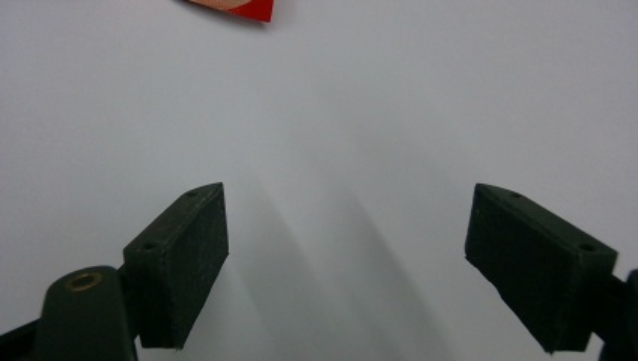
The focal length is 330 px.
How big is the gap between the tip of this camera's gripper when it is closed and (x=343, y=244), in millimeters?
23

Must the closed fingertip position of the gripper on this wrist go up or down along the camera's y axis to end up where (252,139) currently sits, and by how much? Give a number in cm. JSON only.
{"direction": "up", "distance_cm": 2.6}

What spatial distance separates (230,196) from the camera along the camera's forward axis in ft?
0.41

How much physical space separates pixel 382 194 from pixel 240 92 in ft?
0.26

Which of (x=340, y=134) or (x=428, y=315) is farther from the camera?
(x=340, y=134)

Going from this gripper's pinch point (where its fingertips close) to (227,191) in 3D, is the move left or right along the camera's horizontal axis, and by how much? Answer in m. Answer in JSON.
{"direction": "left", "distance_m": 0.044}

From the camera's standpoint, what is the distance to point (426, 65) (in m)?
0.19

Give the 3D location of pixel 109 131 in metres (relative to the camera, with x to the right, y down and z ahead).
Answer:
(-0.080, -0.019, 0.124)

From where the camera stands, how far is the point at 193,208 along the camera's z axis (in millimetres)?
78

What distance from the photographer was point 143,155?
0.12 m

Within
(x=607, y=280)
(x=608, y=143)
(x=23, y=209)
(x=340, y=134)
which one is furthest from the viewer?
(x=608, y=143)

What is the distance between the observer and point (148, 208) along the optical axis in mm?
116

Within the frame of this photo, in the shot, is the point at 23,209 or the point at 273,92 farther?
the point at 273,92

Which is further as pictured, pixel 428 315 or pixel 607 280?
pixel 428 315

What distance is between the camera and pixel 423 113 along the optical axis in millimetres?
169

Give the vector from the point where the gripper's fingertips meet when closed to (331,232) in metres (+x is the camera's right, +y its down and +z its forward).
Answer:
(-0.003, 0.012, 0.017)

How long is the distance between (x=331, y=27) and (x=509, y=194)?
135 millimetres

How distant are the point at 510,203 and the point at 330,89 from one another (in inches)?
4.03

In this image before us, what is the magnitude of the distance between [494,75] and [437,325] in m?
0.15

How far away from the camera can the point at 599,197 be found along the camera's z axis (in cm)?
17.4

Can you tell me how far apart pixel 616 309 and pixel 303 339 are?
0.276ft

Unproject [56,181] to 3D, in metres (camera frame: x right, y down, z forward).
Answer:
(-0.091, 0.000, 0.113)

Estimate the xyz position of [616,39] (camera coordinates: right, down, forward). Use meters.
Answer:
(0.230, -0.109, 0.251)

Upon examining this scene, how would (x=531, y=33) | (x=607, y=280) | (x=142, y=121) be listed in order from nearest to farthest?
(x=607, y=280)
(x=142, y=121)
(x=531, y=33)

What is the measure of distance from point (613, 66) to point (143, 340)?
0.32 metres

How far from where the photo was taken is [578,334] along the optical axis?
69 mm

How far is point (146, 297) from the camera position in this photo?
6.4cm
